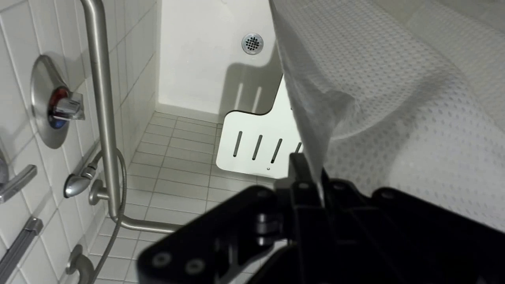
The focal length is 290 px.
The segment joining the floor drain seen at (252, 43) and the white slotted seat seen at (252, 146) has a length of 2 ft.
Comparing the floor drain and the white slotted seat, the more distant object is the floor drain.
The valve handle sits 2 ft from the camera.
